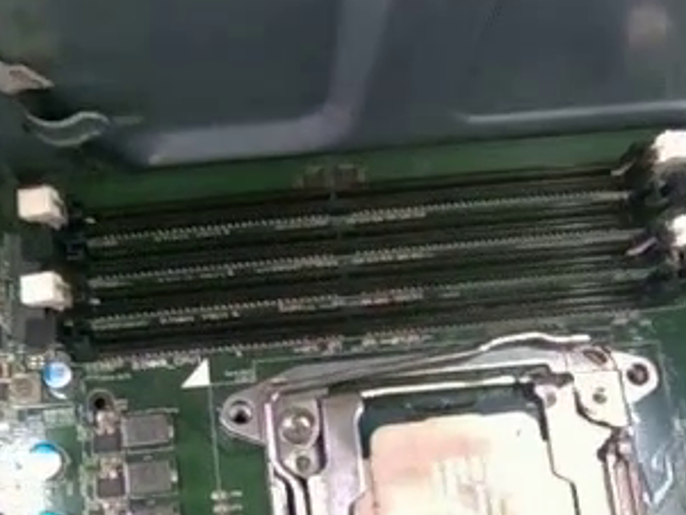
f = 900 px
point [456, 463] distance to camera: 0.202 m
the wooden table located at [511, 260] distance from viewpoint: Not in the image
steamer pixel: No steamer in this image
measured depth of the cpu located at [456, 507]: 0.199 m
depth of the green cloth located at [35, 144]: No green cloth in view
